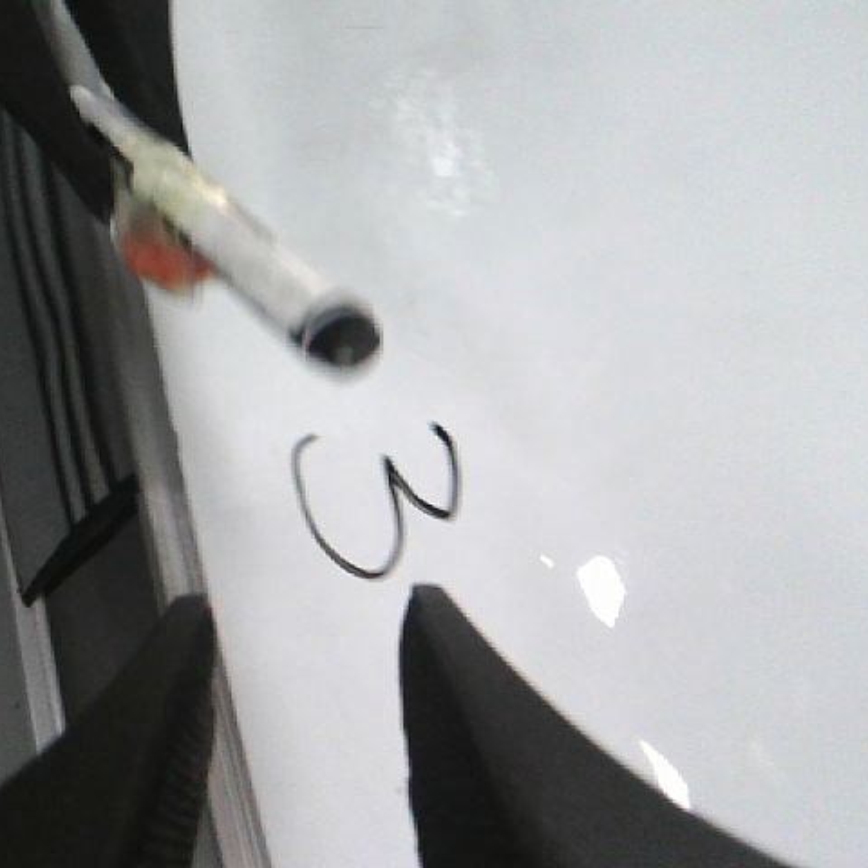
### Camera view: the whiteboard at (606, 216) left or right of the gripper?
right

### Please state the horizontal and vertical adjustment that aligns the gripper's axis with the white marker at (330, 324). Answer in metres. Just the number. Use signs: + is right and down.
[0.002, -0.033]

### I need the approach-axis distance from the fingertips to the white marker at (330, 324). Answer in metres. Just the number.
0.045

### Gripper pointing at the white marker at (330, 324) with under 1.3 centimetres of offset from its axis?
No

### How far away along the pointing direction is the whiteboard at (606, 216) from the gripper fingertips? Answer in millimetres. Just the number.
222

